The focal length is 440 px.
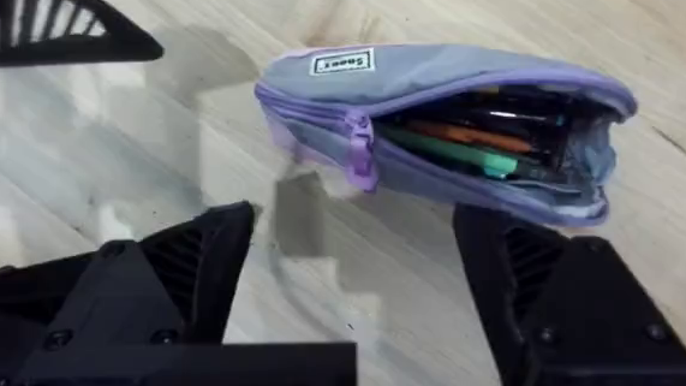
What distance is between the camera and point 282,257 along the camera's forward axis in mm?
344

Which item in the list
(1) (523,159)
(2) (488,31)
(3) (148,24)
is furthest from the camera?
(3) (148,24)

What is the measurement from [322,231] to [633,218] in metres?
0.22

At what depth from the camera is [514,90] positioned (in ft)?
0.87

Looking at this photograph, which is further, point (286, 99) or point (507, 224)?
point (286, 99)

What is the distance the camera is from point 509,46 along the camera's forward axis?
0.988 feet

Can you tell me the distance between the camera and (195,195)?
34.6 cm

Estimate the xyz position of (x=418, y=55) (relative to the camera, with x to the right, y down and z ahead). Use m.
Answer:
(0.043, -0.078, 0.248)

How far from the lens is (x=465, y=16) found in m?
0.30

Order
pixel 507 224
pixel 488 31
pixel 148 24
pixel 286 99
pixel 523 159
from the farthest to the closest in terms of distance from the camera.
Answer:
pixel 148 24
pixel 488 31
pixel 523 159
pixel 286 99
pixel 507 224

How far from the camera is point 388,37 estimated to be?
31.1 cm

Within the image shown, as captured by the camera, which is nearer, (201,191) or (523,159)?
(523,159)

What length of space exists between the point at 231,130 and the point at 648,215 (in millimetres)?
307

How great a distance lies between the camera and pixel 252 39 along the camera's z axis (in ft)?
1.06

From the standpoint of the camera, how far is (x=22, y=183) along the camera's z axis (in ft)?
1.19

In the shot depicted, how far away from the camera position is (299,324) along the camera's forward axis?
35.0cm

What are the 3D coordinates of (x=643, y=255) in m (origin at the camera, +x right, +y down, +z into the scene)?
(0.213, 0.044, 0.309)

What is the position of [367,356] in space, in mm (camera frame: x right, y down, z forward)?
(19, 128, 346)

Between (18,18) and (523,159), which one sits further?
(523,159)

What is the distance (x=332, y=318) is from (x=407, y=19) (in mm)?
230

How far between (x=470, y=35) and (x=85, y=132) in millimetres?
303

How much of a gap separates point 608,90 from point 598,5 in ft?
0.42

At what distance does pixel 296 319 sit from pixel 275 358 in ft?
0.84
